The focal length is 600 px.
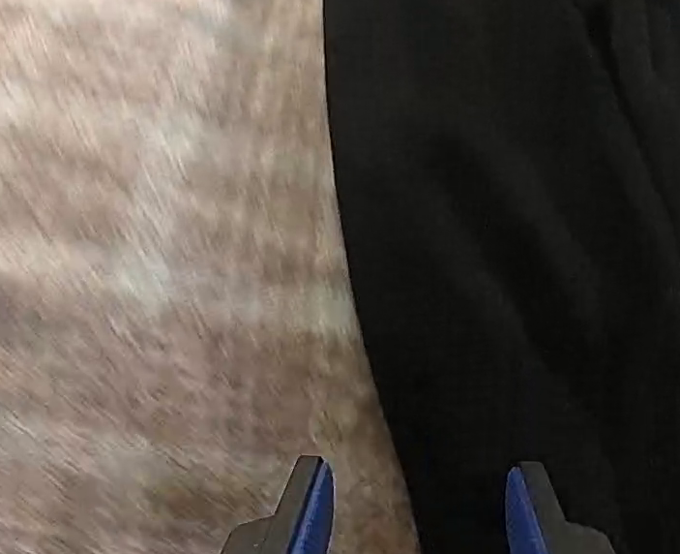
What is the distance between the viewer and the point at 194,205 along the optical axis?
0.511 feet

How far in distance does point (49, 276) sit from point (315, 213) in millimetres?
75

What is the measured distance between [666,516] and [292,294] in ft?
0.504

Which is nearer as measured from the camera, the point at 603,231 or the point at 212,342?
the point at 212,342

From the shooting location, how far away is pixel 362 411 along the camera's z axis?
155 millimetres

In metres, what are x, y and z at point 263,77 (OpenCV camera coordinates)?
(-0.025, -0.062, 0.179)

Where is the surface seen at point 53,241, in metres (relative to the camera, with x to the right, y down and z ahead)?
(-0.072, -0.010, 0.137)

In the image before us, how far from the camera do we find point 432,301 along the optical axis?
168mm

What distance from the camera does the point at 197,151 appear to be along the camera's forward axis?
0.162m

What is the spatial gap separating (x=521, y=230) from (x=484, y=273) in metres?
0.022

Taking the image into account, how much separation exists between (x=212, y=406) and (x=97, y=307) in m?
0.037

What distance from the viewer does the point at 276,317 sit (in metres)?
0.155

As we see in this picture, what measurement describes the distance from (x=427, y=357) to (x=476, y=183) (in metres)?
0.057

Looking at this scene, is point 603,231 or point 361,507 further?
point 603,231

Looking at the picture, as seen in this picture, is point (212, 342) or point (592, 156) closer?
point (212, 342)

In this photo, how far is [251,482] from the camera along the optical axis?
0.137 metres

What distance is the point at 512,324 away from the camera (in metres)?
0.177

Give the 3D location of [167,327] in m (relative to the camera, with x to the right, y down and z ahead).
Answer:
(-0.042, 0.012, 0.142)

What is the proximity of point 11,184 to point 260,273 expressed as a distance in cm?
7.2

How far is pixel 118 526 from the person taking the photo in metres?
0.121

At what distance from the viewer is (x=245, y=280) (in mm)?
154
